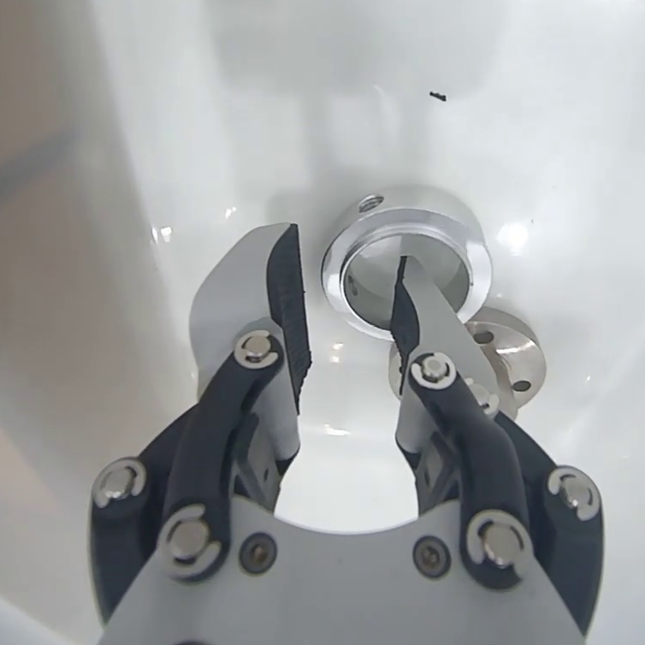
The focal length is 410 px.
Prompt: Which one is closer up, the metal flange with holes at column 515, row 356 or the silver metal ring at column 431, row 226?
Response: Comparing how far the metal flange with holes at column 515, row 356 and the silver metal ring at column 431, row 226 are from the camera, the nearer is the silver metal ring.

